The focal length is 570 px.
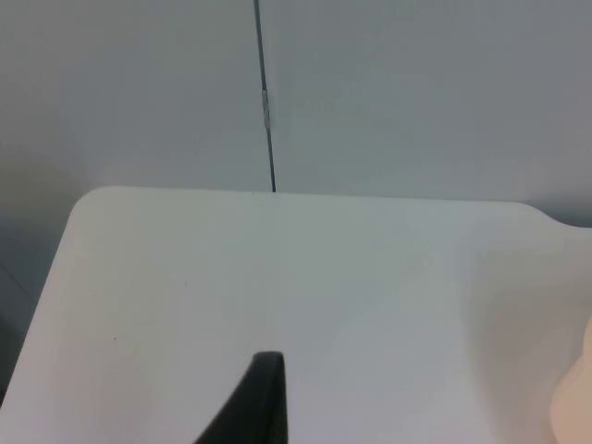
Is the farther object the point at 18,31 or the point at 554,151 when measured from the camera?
the point at 554,151

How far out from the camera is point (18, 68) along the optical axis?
0.495 metres

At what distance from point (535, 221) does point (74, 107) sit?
1.549 feet

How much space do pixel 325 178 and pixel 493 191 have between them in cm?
17.8

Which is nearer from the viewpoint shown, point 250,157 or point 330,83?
point 330,83

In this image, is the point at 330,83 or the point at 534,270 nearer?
the point at 330,83

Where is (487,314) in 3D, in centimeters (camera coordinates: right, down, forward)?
(17.7, 7.8, 53.6)

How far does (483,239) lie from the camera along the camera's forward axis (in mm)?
586

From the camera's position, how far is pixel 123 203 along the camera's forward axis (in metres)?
0.620

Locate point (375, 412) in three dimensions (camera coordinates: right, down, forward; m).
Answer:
(0.064, 0.152, 0.483)

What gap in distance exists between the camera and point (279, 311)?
540mm

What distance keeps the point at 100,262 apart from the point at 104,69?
192 millimetres

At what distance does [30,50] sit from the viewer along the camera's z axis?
477mm

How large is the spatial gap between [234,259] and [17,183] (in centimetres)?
26.7

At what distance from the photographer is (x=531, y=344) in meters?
0.518

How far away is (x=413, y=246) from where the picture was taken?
1.907 ft

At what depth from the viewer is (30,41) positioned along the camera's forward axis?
468mm

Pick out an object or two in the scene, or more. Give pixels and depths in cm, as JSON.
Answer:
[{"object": "grey partition wall", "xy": [370, 92], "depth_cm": 49.4}]
